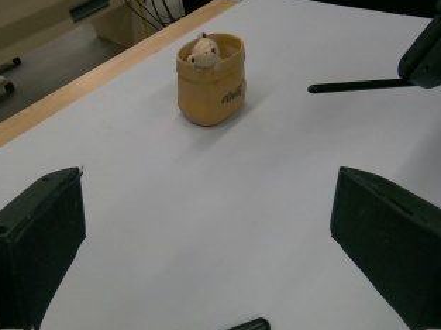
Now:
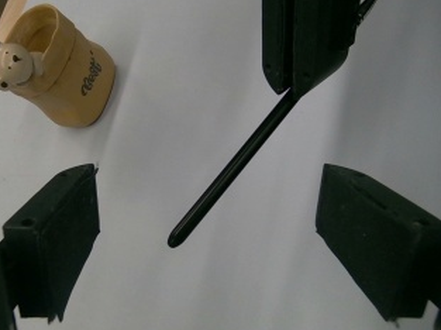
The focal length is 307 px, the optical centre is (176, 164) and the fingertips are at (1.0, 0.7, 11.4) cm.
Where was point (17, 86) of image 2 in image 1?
[192, 67]
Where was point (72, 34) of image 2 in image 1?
[241, 62]
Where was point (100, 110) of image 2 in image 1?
[219, 121]
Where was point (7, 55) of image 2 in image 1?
[209, 45]
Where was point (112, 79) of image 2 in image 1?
[238, 107]
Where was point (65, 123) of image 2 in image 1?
[191, 113]
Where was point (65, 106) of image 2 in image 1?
[202, 102]
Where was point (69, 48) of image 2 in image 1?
[236, 68]
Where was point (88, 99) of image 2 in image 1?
[219, 108]
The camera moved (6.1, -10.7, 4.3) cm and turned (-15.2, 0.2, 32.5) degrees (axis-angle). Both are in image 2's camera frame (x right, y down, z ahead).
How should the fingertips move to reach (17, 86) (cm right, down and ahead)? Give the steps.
In image 1: (192, 67)
Lens distortion: small
Without the rotation = (192, 67) rotated by (15.2, -0.2, -32.5) degrees = (107, -21)
Disparity in y = -21 - 86 = -107 px
Pixels from centre = -21 - 164 = -185 px
Depth = (focal length · move down - pixels from centre · move ahead) / disparity = (307 · (-10.7) - (-185) · 4.3) / (-107) = (-3284.9 - (-795.5)) / (-107) = -2489.4 / (-107) = 23.3 cm
Right of the camera = (x - centre x) · depth / focal length = (17 - 176) · 23.3 / 307 = -12.1 cm
Down from the camera = (y - centre y) · depth / focal length = (86 - 164) · 23.3 / 307 = -5.9 cm
From the fingertips = (right, down, depth) - fingertips = (-12.1, -5.9, 23.3) - (1.0, 0.7, 11.4) = (-13.1, -6.6, 11.9) cm
Between the fingers? no
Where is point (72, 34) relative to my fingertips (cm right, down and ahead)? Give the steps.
In image 1: (241, 62)
Lens distortion: small
Without the rotation = (241, 62) rotated by (15.2, -0.2, -32.5) degrees = (150, -58)
Disparity in y = -58 - 34 = -92 px
Pixels from centre = -58 - 164 = -222 px
Depth = (focal length · move down - pixels from centre · move ahead) / disparity = (307 · (-10.7) - (-222) · 4.3) / (-92) = (-3284.9 - (-954.6)) / (-92) = -2330.3 / (-92) = 25.3 cm
Right of the camera = (x - centre x) · depth / focal length = (72 - 176) · 25.3 / 307 = -8.6 cm
Down from the camera = (y - centre y) · depth / focal length = (34 - 164) · 25.3 / 307 = -10.7 cm
From the fingertips = (right, down, depth) - fingertips = (-8.6, -10.7, 25.3) - (1.0, 0.7, 11.4) = (-9.6, -11.4, 13.9) cm
Between the fingers? no
